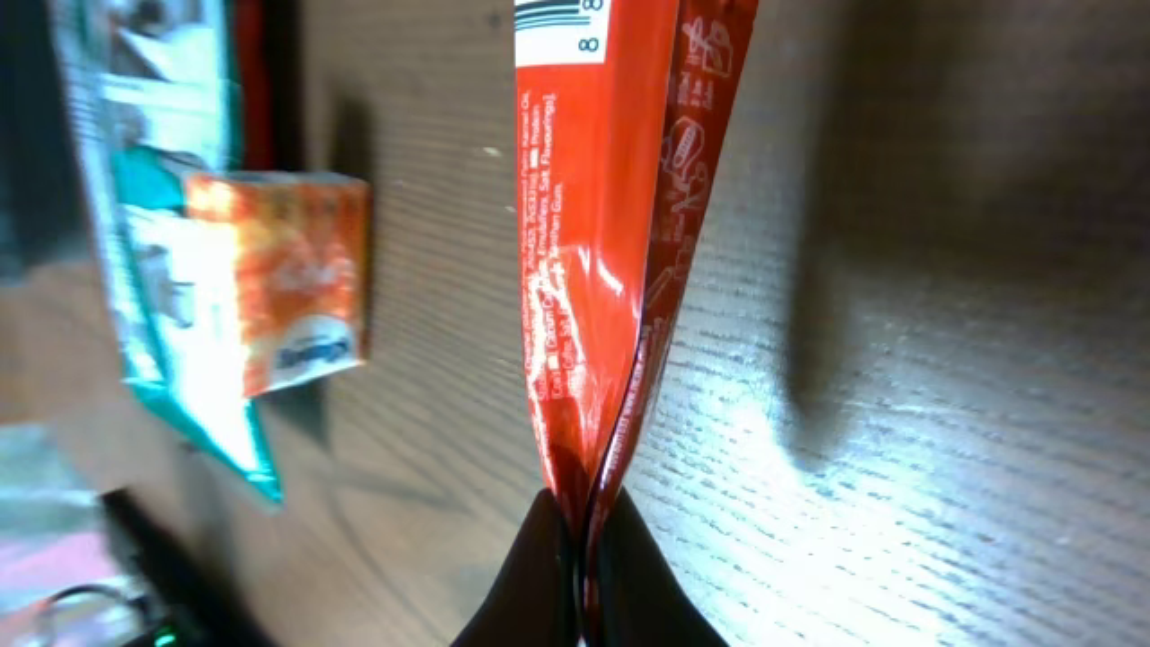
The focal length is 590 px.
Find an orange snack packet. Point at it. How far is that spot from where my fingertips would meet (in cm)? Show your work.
Where the fingertips would meet: pixel (568, 535), depth ≈ 9.5 cm
Orange snack packet: pixel (284, 218), depth ≈ 18.6 cm
Ahead = object depth − fingertip depth = 18.6 − 9.5 = 9.1 cm
Right of the fingertips ≈ -9.1 cm
Down from the fingertips ≈ -6.8 cm
Straight-line distance = √(ahead² + right² + down²) = √(9.1² + (-9.1)² + (-6.8)²) = 14.6 cm
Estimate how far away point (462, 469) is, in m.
0.211
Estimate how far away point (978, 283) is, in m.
0.106
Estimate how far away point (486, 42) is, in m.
0.164
